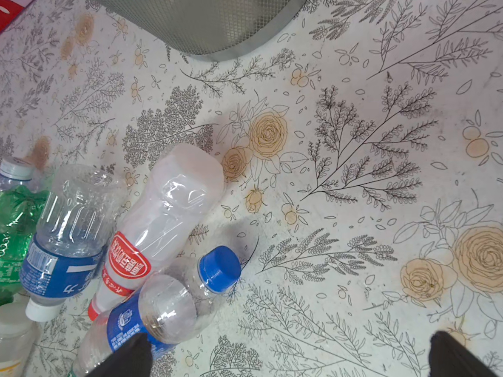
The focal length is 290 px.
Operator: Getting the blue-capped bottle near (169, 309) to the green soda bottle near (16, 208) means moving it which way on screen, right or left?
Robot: left
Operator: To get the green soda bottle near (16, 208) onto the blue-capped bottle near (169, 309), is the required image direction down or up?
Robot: down
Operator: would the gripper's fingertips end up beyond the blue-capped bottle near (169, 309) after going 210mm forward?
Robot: yes
